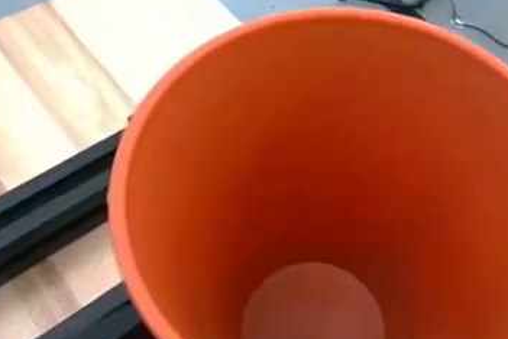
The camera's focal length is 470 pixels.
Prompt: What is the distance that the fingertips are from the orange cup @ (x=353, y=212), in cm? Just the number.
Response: 3.4

